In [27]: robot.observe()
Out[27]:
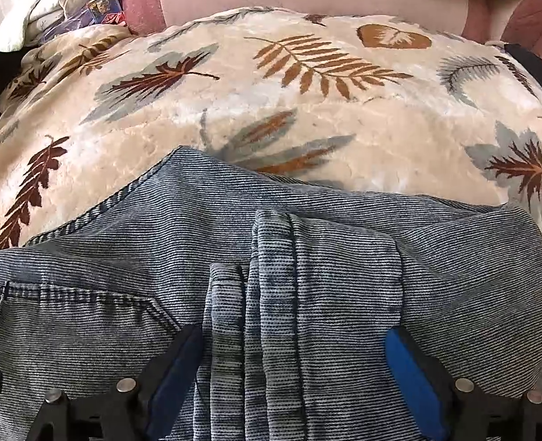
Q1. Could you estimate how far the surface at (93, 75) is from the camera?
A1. 29.7 cm.

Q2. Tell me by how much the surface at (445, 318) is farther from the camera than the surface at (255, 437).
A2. 2.0 cm.

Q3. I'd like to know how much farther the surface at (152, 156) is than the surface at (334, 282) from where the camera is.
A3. 7.6 cm.

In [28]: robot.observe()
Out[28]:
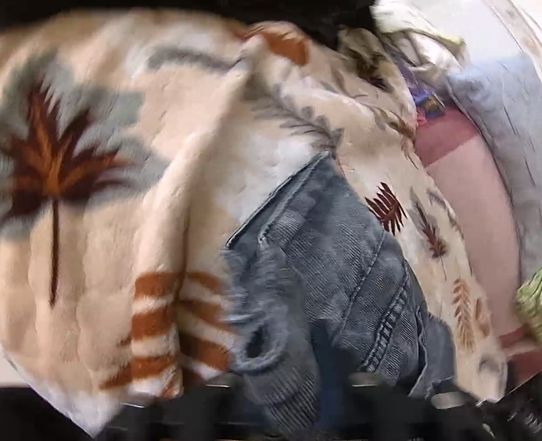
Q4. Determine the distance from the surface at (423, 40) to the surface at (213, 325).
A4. 72.2 cm.

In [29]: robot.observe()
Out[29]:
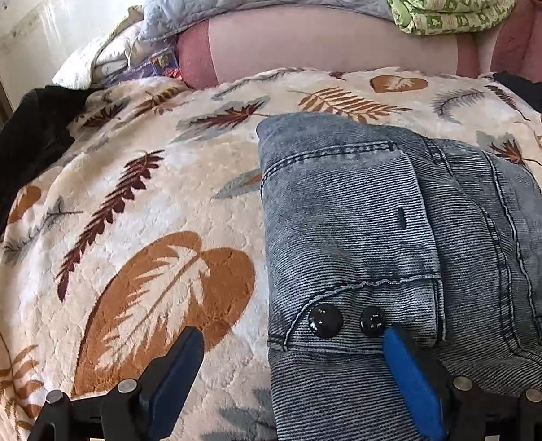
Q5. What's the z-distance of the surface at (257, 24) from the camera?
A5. 53.0 cm.

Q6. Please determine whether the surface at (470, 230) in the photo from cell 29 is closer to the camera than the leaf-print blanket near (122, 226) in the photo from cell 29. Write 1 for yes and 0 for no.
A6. 1

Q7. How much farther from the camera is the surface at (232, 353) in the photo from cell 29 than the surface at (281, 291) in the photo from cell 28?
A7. 2.1 cm.

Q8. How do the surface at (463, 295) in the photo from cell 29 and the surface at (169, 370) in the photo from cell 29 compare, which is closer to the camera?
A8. The surface at (169, 370) in the photo from cell 29.

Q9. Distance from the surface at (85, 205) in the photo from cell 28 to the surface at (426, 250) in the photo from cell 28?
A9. 40.8 cm.

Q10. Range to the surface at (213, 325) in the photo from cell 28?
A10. 12.7 cm.

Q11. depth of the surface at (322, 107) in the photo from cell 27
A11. 20.4 cm.

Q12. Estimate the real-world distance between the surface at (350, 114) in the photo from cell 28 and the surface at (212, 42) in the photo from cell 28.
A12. 16.5 cm.

